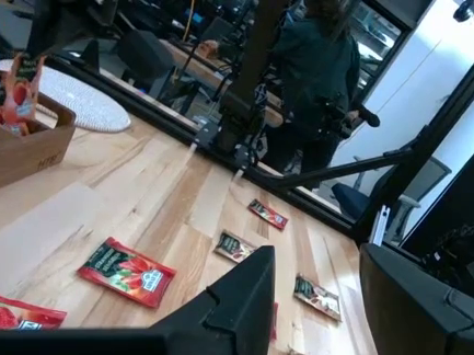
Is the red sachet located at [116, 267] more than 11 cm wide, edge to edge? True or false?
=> False.
